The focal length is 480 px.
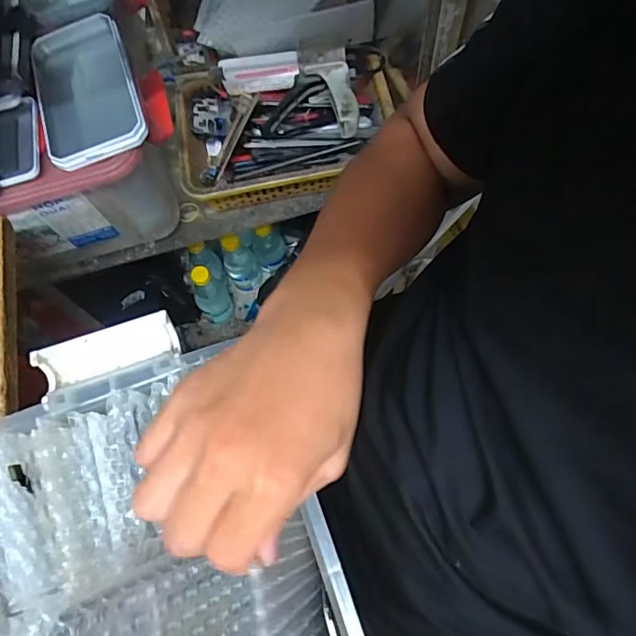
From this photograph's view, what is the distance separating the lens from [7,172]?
17.72 inches

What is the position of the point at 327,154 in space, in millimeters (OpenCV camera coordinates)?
(10, -180, 529)

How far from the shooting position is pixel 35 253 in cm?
54.5

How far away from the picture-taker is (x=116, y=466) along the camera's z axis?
282mm

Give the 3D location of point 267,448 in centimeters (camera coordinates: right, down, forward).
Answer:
(-2.2, 5.8, 21.3)

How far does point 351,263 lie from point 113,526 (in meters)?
0.199

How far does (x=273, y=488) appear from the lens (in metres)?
0.207

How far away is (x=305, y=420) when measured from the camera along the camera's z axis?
0.223 metres

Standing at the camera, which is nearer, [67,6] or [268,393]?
[268,393]

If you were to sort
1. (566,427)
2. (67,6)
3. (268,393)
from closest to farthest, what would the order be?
(268,393), (566,427), (67,6)

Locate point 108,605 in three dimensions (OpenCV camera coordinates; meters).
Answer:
(-0.092, 0.126, 0.211)

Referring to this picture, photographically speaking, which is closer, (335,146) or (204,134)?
(335,146)

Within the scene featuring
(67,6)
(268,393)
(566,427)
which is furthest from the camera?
(67,6)

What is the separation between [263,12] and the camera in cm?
51.1

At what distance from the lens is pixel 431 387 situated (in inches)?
12.21

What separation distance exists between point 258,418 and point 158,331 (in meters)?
0.140

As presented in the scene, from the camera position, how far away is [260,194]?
57.7 centimetres

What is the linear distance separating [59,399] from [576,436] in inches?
12.09

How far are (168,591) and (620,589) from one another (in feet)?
0.734

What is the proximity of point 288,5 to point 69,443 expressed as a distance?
47.2cm

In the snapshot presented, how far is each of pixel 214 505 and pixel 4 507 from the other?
131 millimetres

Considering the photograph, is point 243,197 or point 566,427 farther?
point 243,197

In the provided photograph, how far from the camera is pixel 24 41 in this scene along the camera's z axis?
0.485 meters
